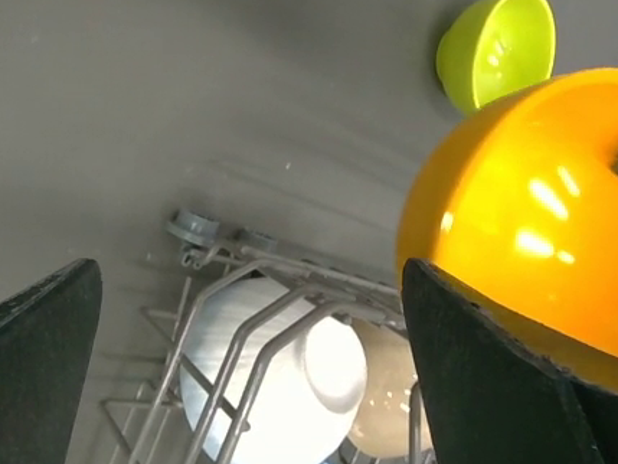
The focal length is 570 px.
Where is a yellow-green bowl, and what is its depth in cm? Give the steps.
Location: (497, 51)
Edge pixels: (436, 73), (554, 21)
Size in the image = √((554 - 436)² + (73 - 21)²) = 129 px
True size ≈ 10.2 cm
Distance = focal length · true size / size in the image = 570 · 10.2 / 129 = 45.1 cm
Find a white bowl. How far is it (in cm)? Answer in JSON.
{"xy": [301, 415], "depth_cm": 29.8}
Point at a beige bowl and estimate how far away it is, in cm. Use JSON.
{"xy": [378, 434], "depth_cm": 38.3}
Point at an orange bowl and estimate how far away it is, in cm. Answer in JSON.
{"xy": [519, 206], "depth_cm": 20.6}
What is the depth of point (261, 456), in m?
0.30
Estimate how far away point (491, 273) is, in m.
0.21
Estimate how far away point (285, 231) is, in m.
0.43
